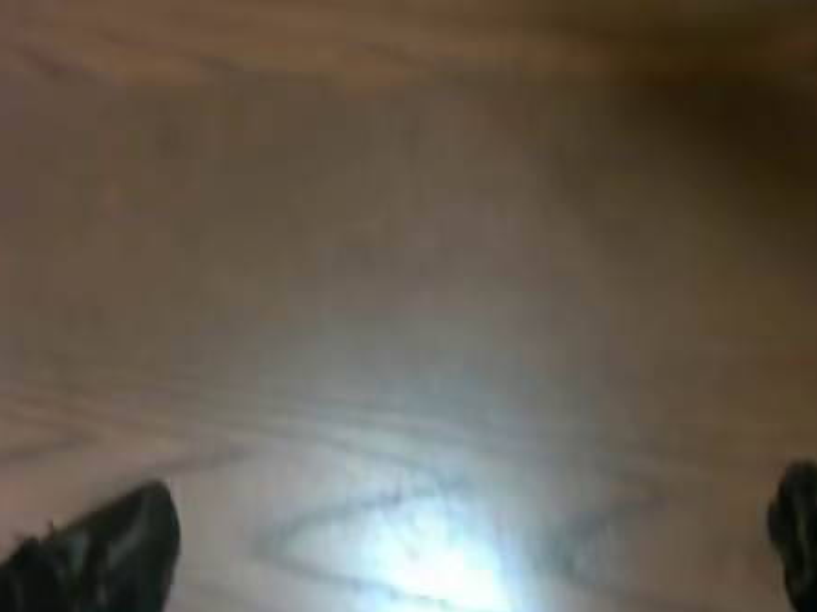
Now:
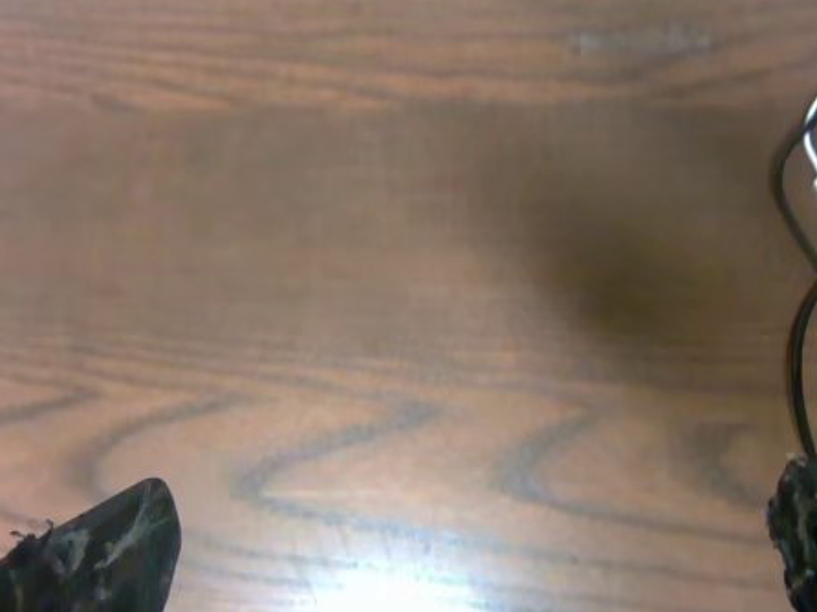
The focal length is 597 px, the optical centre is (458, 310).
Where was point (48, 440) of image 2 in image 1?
[51, 484]
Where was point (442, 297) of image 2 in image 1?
[483, 346]
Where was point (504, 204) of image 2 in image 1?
[565, 224]
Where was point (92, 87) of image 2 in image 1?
[26, 38]
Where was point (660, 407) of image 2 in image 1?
[743, 494]
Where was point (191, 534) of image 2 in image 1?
[213, 591]
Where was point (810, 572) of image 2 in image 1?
on the gripper
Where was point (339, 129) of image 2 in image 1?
[348, 108]
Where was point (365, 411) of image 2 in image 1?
[393, 476]
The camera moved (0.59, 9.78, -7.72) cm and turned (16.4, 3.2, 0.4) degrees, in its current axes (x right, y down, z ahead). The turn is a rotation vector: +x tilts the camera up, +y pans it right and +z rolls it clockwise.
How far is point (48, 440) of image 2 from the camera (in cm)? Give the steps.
Match in image 1: (51, 484)
Lens distortion: small
Without the rotation = (51, 484) rotated by (-16.4, -3.2, -0.4) degrees = (-63, 710)
Disparity in y = 710 - 440 = 270 px
Pixels from centre = 710 - 310 = 400 px
Depth = (focal length · move down - pixels from centre · move ahead) / disparity = (597 · 9.78 - 400 · (-7.72)) / 270 = (5838.66 - (-3088)) / 270 = 8926.66 / 270 = 33.1 cm
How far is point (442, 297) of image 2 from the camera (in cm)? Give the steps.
Match in image 1: (483, 346)
Lens distortion: small
Without the rotation = (483, 346) rotated by (-16.4, -3.2, -0.4) degrees = (451, 525)
Disparity in y = 525 - 297 = 228 px
Pixels from centre = 525 - 310 = 215 px
Depth = (focal length · move down - pixels from centre · move ahead) / disparity = (597 · 9.78 - 215 · (-7.72)) / 228 = (5838.66 - (-1659.8)) / 228 = 7498.46 / 228 = 32.9 cm
